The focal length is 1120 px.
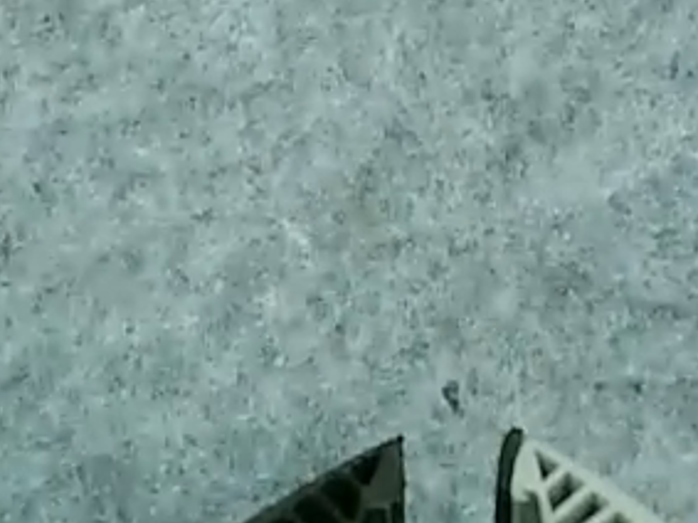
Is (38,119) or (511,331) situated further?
(38,119)

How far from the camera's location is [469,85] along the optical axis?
16.0 cm

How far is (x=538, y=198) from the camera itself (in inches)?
6.00

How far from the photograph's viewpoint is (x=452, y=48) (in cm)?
16.2

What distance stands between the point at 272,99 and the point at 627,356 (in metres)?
0.065

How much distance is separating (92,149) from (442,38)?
57 mm

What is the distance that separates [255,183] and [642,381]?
6.2cm

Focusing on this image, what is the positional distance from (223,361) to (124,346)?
0.053 ft

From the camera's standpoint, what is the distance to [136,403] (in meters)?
0.166

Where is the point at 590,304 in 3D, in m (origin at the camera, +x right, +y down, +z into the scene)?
(0.032, 0.006, 0.147)

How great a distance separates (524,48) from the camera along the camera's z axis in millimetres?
158

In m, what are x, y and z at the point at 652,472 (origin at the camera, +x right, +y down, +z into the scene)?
(0.039, 0.027, 0.140)

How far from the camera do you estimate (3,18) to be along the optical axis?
0.629 ft

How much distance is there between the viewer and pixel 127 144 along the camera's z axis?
0.577ft

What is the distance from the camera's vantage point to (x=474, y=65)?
0.160 meters

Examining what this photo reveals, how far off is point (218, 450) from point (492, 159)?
0.056m

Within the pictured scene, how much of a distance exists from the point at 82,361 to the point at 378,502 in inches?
2.56

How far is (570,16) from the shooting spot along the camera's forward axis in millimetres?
157

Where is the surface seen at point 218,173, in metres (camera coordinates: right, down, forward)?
(-0.019, -0.013, 0.167)
